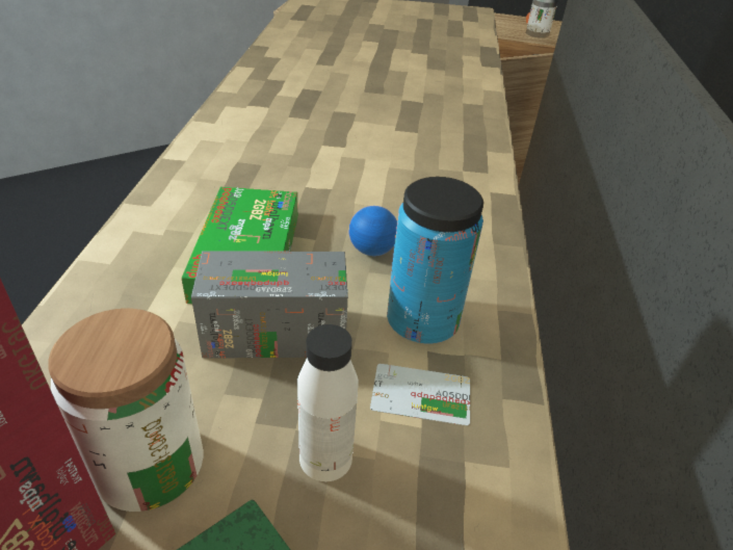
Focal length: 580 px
The ball located at (373, 231) from the jar located at (434, 258), distance?
A: 8.9 centimetres
B: 14.8 centimetres
C: 24.7 centimetres
D: 5.3 centimetres
B
What distance separates the spot at pixel (288, 314) from the camera?
A: 500.1 centimetres
B: 233.5 centimetres
C: 109.0 centimetres
D: 50.9 centimetres
D
What's the depth to the jar located at (434, 258)?
A: 91.5 centimetres
B: 49.6 centimetres
B
